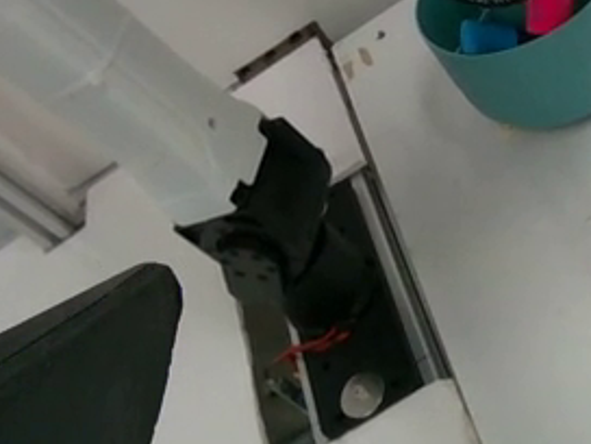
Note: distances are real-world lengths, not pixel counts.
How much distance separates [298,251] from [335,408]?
4.28 inches

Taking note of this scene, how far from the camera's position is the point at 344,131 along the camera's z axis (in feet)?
2.277

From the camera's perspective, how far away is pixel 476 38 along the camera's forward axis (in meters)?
0.507

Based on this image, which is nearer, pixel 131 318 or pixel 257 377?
pixel 131 318

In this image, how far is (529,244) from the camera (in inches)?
20.71

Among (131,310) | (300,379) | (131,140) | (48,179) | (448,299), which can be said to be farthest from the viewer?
(48,179)

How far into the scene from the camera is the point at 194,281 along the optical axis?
27.46 inches

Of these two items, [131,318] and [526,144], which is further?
[526,144]

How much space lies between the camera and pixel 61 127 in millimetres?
845

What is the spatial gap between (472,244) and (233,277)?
6.04 inches

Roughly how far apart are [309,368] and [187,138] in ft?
0.647

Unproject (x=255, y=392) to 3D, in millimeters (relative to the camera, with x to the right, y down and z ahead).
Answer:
(-25, 114, 598)

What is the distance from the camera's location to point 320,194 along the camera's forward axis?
51.7 centimetres

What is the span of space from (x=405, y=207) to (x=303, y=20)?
27.6 centimetres

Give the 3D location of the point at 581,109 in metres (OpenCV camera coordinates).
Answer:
(0.183, -0.072, 0.529)

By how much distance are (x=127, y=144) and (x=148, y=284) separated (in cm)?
32.1

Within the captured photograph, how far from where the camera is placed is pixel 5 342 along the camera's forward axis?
11.3 cm

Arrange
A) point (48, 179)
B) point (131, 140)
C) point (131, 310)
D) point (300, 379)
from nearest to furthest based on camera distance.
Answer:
point (131, 310) < point (131, 140) < point (300, 379) < point (48, 179)

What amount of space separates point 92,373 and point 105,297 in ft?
0.040

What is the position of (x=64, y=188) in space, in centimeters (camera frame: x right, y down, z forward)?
(-21.4, -3.3, 85.8)

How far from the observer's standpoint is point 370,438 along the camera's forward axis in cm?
51.8

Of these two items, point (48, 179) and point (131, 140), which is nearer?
point (131, 140)

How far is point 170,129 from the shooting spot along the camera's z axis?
0.449 meters
